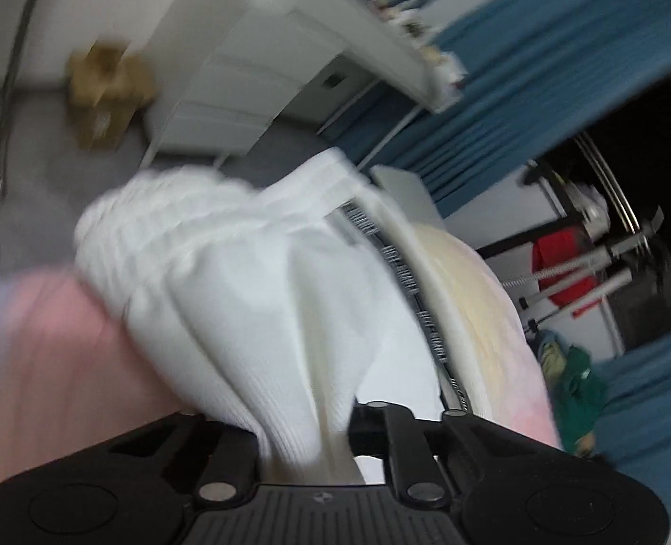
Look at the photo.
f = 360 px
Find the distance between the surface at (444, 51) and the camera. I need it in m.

The surface at (444, 51) sits about 1.651 m away.

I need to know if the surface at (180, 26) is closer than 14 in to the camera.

No.

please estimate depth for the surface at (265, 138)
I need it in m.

It's 1.644 m away.

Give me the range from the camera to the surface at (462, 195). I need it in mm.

Somewhere near 1779 mm.

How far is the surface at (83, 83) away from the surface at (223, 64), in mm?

Just about 432 mm.

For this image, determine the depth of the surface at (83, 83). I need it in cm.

I'd say 73.7 cm.

